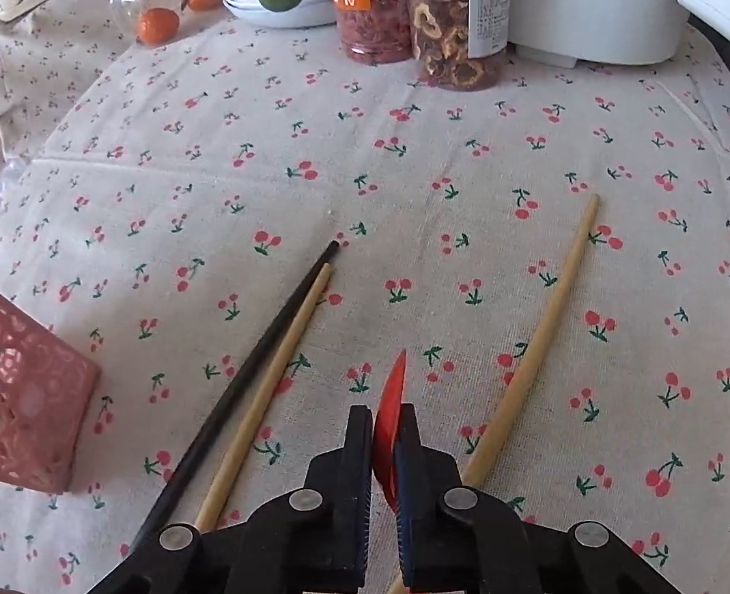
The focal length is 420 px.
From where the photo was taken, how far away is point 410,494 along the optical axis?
0.256 ft

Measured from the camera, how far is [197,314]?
6.88 inches

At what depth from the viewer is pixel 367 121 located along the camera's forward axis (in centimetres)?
21.6

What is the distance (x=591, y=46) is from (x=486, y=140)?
0.356ft

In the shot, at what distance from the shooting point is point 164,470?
5.61 inches

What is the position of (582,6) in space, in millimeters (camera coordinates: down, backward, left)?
(-170, -176, -123)

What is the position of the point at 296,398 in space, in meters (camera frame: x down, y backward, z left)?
(0.037, -0.151, 0.025)

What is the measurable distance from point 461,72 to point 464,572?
0.779ft

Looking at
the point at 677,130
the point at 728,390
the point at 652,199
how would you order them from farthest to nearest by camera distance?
the point at 677,130 → the point at 652,199 → the point at 728,390

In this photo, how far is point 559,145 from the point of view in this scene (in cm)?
19.4

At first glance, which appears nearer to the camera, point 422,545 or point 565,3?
point 422,545

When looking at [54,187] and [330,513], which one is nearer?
[330,513]

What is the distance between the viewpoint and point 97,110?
0.915 ft

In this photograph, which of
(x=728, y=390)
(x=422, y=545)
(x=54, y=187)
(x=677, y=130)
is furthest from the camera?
(x=54, y=187)

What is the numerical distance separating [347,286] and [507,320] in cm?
6.5

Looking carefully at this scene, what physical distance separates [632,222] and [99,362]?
0.261 metres

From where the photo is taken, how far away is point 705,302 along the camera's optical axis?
144 millimetres

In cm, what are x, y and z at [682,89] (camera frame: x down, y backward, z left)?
(-15.3, -21.0, -22.4)

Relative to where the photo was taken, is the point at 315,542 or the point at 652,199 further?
the point at 652,199

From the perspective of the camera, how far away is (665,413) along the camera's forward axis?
12.6 centimetres

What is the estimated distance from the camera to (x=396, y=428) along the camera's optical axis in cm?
10.6

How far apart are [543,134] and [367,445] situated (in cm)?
18.5

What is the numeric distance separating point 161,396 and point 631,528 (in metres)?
0.189
